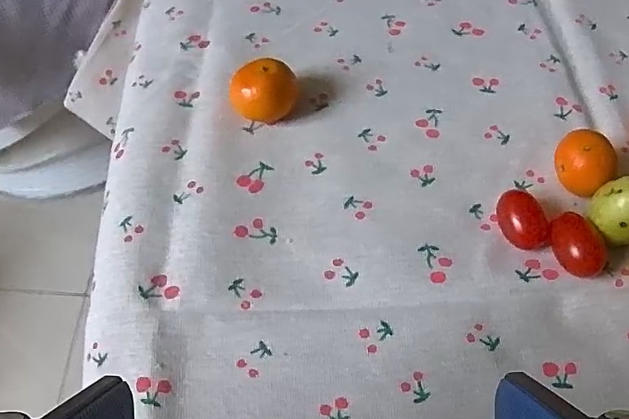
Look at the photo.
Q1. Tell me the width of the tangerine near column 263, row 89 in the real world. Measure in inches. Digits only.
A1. 1.3

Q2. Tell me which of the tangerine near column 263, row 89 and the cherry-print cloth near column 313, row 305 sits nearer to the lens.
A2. cherry-print cloth

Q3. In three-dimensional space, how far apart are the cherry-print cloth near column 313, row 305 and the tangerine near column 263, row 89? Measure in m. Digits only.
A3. 0.108

